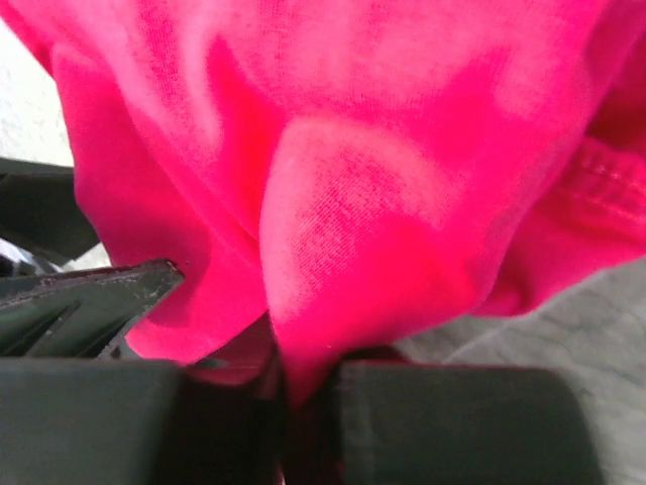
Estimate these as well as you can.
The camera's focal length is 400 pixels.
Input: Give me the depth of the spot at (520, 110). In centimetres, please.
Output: 7.5
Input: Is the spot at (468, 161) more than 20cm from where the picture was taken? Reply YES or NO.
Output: NO
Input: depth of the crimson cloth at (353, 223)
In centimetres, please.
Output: 8.0
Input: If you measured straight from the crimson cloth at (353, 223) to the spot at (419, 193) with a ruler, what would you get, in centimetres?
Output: 1.5
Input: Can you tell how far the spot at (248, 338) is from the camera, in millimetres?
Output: 89
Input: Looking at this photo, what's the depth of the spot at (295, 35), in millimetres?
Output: 96
